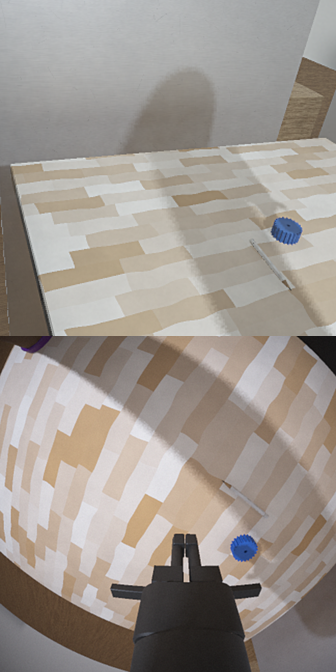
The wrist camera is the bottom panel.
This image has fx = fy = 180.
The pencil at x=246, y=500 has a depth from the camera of 0.269 meters.
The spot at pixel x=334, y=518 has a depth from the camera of 0.272 meters.
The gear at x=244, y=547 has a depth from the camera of 0.284 meters.
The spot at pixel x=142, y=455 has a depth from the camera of 0.263 meters.
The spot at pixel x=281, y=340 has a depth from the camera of 0.166 meters.
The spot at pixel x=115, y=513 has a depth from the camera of 0.302 meters.
